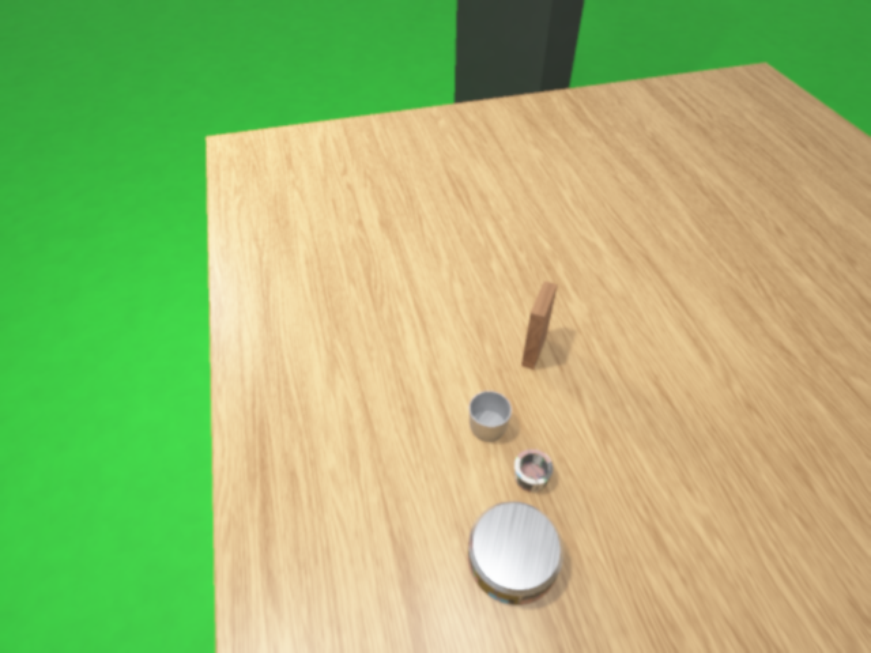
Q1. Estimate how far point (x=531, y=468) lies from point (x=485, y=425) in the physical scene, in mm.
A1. 67

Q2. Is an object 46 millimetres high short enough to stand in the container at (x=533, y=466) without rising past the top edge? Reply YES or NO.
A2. NO

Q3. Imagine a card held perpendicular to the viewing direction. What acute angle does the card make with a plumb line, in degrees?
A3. 48

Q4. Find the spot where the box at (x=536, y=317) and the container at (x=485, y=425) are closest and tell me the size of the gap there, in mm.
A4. 73

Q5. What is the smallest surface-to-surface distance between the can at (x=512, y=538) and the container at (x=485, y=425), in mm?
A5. 79

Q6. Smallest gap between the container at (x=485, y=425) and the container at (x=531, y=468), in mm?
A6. 32

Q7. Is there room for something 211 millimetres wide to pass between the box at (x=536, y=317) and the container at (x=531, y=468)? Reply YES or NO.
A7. NO

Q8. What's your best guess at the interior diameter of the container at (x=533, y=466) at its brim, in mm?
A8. 30

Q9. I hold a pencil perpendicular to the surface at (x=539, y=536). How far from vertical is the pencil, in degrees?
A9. 0

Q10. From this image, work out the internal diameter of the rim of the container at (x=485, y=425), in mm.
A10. 42

